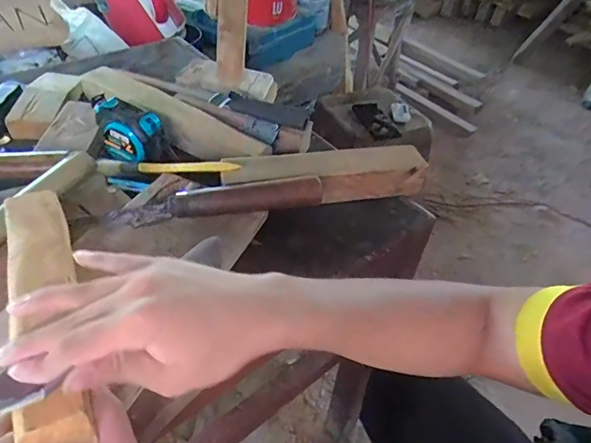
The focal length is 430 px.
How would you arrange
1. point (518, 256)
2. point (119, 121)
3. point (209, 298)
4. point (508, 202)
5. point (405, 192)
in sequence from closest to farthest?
point (209, 298) < point (119, 121) < point (405, 192) < point (518, 256) < point (508, 202)

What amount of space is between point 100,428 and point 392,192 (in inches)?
15.69

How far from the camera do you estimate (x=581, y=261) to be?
1700 millimetres

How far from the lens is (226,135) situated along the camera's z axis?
0.533 metres

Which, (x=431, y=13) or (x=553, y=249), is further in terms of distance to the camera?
(x=431, y=13)

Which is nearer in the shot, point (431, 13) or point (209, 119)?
point (209, 119)

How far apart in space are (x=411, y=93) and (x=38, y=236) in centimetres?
197.1

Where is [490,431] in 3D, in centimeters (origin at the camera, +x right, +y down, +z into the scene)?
(26.5, 28.5, 58.3)

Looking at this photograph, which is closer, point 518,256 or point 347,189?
point 347,189

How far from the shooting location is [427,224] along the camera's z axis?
536mm

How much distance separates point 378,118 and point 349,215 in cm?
69.7

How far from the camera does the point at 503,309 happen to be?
36.5 cm

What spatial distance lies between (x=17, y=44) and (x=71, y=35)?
90 mm

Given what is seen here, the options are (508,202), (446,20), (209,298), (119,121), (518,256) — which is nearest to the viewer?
(209,298)

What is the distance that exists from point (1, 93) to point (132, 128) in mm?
239

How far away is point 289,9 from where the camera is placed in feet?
3.366

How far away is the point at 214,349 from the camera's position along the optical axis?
0.832 feet

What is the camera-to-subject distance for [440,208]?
170.7cm

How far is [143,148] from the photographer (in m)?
0.499

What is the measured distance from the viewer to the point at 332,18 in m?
1.163

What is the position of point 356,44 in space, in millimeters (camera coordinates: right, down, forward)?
(204, -596, 1448)

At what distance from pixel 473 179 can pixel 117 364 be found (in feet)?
7.121

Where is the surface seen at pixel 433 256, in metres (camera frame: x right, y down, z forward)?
(0.489, 0.125, 1.523)
